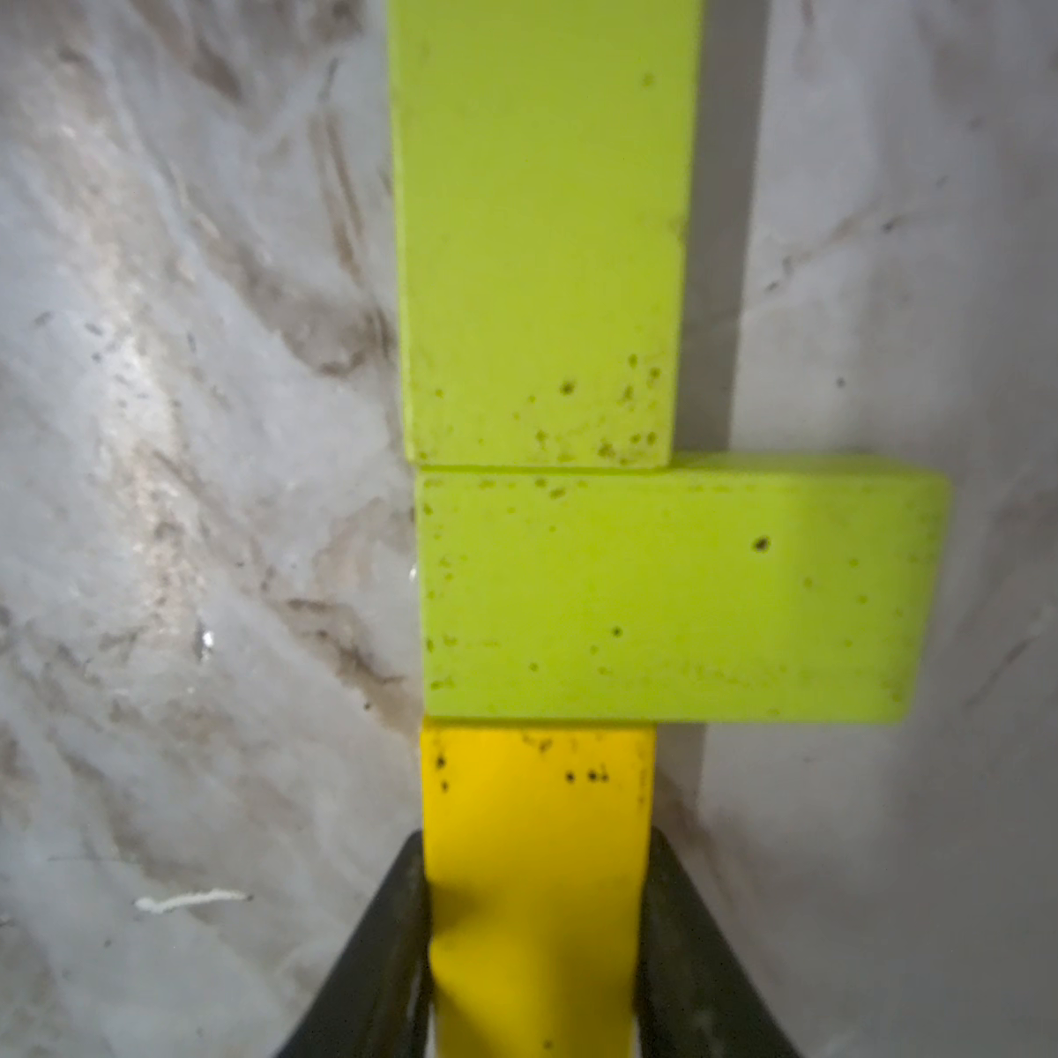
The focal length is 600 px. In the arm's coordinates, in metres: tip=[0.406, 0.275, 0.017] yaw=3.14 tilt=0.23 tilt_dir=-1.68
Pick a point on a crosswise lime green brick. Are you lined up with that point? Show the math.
Crosswise lime green brick: at (540, 93)
Going straight down, the gripper lands at: (541, 862)
Error right in the image ≈ -0.001 m
Error up in the image ≈ 0.095 m
Image right, in the arm's axes = (cos(yaw), sin(yaw)) = (cos(3.14), sin(3.14)) = (-1.000, 0.002)
Image up, in the arm's axes = (-sin(yaw), cos(yaw)) = (-0.002, -1.000)
Move = error right × image right + error up × image up = -0.001 × (-1.000, 0.002) + 0.095 × (-0.002, -1.000) = (0.001, -0.095) m
New position = tip + move = (0.406, 0.275) + (0.001, -0.095) = (0.407, 0.180) m
Distance to move = √(0.001² + (-0.095)²) = 0.095 m
Lined up (within 0.02 m)? 0.095 ≥ 0.02, so no
